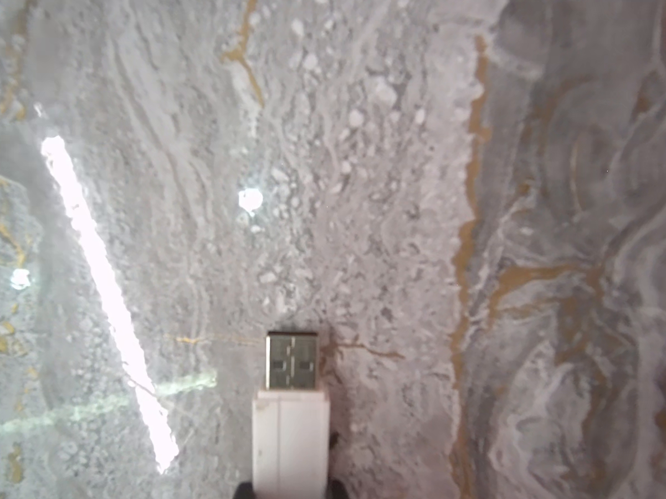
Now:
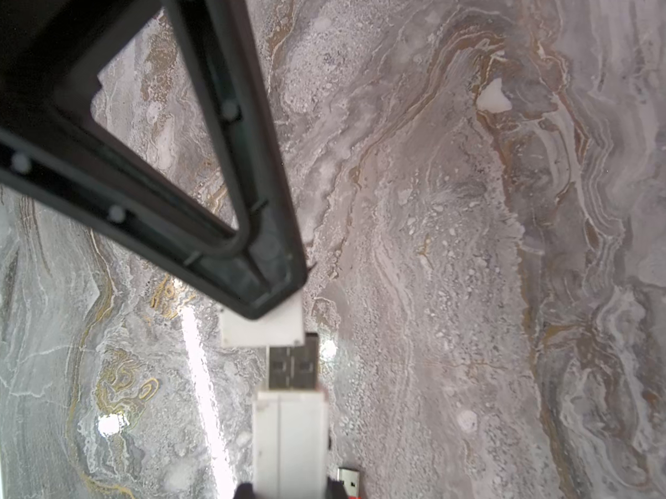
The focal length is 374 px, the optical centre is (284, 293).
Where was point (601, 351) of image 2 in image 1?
[604, 329]
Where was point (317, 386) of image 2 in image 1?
moved
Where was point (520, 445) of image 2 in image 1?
out of view
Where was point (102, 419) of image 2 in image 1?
out of view
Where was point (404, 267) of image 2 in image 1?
[193, 95]
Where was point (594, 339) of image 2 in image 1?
[598, 303]
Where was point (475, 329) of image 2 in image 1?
[347, 267]
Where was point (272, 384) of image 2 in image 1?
moved
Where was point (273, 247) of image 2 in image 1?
moved
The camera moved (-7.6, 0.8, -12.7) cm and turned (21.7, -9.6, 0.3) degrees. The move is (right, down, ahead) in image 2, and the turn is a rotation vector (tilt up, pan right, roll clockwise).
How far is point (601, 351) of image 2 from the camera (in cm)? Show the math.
In image 1: (604, 329)
Lens distortion: small
Without the rotation = (604, 329) rotated by (-21.7, 9.6, -0.3) degrees = (791, 508)
Disparity in x = 791 − 601 = 190 px
Pixels from centre = 791 − 284 = 507 px
Depth = (focal length × move right − pixels from centre × move ahead) / disparity = (374 × (-7.6) − 507 × (-12.7)) / 190 = (-2842.4 − (-6438.9)) / 190 = 3596.5 / 190 = 18.9 cm
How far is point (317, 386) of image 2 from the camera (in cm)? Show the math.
In image 1: it moved, so can't triangulate
Depth by eye ≈ 9.3 cm
